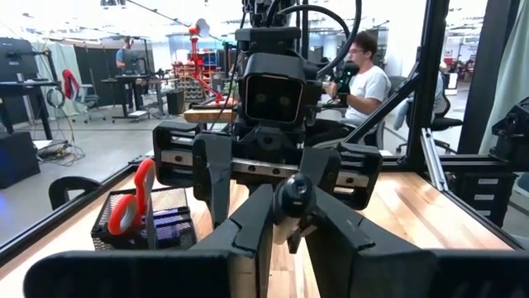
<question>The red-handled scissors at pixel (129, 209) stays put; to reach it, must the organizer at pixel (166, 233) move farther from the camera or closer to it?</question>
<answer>closer</answer>
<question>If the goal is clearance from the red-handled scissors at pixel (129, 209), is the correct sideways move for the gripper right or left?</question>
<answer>right</answer>
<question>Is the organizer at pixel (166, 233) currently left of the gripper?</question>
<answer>yes</answer>
